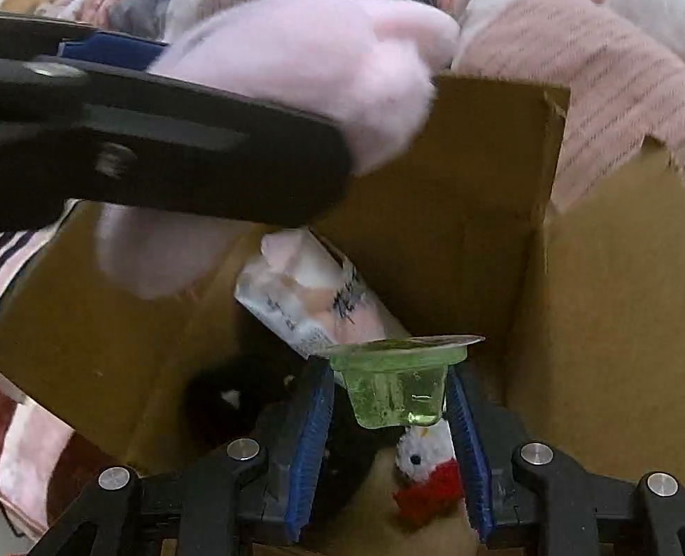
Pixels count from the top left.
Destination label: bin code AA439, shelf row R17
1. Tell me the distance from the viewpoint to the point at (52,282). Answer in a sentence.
The depth is 4.3 inches.
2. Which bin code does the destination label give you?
AA439
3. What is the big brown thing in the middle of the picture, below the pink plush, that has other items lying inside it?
A cardboard box
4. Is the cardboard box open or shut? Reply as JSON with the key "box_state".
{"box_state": "open"}
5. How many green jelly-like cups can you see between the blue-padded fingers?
One
